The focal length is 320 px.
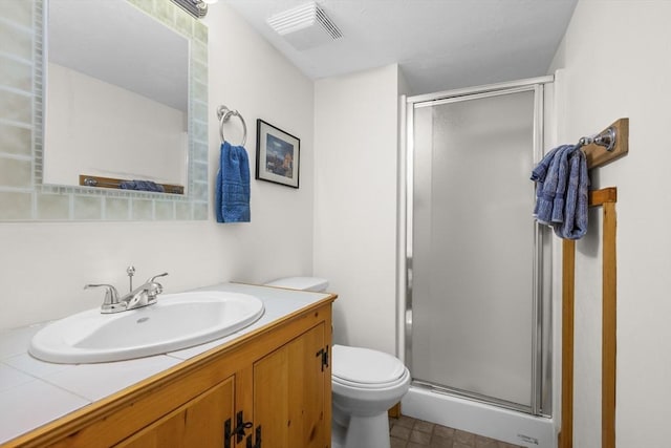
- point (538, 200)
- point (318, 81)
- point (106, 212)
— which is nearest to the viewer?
point (106, 212)

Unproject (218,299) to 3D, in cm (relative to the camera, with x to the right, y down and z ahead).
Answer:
(-43, 28, 116)

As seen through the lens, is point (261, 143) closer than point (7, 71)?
No

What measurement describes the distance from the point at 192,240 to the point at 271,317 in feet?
1.98

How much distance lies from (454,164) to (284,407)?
1669 millimetres

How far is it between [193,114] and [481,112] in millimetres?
1639

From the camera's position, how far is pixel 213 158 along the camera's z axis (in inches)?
57.9

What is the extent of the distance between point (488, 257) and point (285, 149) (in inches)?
55.6

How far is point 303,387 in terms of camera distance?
43.7 inches

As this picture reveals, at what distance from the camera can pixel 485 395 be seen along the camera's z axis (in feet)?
6.29

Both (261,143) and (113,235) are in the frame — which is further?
(261,143)

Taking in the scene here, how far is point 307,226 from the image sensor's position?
224 centimetres

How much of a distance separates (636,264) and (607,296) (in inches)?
7.9

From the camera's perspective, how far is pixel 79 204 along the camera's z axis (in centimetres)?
100

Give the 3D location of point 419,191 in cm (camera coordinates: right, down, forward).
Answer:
(56, -22, 210)

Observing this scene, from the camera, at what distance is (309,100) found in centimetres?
227

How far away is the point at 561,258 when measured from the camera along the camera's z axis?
5.58 ft

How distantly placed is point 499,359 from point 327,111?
1.96m

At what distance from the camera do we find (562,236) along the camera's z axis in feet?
4.17

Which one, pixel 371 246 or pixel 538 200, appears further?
pixel 371 246

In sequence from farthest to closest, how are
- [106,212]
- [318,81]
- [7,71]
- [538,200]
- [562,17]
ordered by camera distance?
[318,81] → [562,17] → [538,200] → [106,212] → [7,71]

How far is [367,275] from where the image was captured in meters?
2.12

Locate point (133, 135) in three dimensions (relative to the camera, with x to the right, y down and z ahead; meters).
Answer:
(-0.74, -0.32, 1.15)
